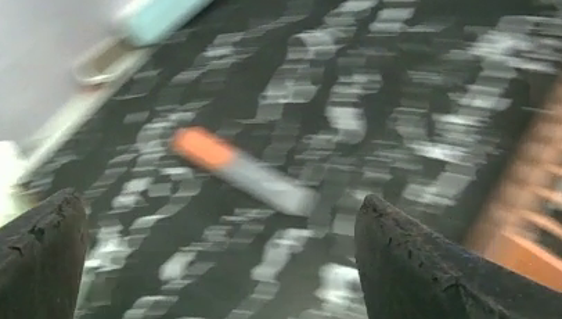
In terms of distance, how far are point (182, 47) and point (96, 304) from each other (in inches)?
9.18

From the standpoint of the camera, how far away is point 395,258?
4.75 inches

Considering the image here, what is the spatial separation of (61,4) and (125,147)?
12.9 centimetres

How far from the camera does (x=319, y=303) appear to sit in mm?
474

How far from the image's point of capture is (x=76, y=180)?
49.4cm

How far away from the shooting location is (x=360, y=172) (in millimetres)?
507

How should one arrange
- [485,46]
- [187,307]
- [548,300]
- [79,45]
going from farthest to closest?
[485,46]
[79,45]
[187,307]
[548,300]

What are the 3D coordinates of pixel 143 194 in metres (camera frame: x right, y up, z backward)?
(-0.116, -0.029, -0.494)

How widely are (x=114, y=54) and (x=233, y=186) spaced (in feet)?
0.559

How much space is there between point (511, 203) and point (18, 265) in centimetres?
46.1

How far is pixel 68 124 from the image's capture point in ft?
1.671

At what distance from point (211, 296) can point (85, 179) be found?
5.68 inches

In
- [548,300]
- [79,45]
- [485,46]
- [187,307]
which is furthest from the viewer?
[485,46]

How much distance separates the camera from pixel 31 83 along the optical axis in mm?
486

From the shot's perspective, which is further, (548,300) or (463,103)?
(463,103)

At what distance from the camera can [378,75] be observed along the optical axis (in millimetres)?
535

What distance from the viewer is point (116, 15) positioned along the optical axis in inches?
20.94

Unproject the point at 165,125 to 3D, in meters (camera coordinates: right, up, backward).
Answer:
(-0.101, 0.030, -0.512)

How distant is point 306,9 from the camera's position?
55.3cm

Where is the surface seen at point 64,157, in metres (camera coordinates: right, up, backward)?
(-0.186, 0.002, -0.500)

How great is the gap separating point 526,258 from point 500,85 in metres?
0.182

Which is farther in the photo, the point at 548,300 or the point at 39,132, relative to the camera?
the point at 39,132

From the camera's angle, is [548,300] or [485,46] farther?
[485,46]
